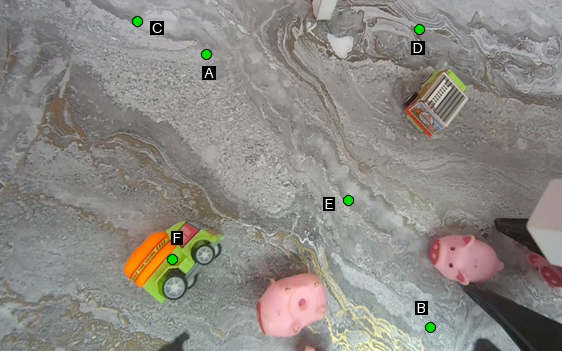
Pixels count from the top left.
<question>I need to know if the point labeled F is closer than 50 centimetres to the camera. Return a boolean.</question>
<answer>True</answer>
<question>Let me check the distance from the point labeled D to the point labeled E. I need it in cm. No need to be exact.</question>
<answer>Approximately 15 centimetres</answer>
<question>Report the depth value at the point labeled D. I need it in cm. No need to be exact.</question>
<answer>Approximately 25 centimetres</answer>
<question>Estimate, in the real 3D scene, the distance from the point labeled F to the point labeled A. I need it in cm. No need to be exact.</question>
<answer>Approximately 13 centimetres</answer>
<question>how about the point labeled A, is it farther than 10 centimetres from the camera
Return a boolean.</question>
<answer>True</answer>
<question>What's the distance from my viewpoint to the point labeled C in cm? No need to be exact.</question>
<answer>Approximately 23 centimetres</answer>
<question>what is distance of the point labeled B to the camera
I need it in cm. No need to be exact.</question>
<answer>Approximately 23 centimetres</answer>
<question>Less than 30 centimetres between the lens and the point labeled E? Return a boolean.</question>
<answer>True</answer>
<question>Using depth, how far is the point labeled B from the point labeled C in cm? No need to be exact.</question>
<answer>Approximately 29 centimetres</answer>
